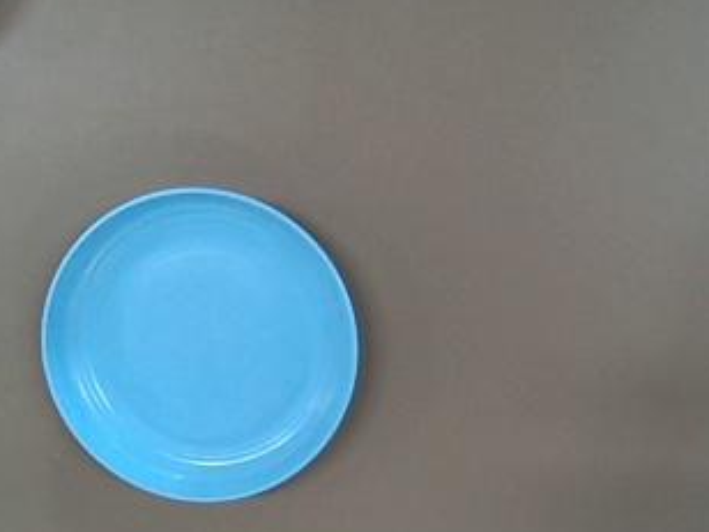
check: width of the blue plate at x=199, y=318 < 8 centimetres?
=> no
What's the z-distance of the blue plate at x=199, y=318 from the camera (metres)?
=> about 0.573 metres
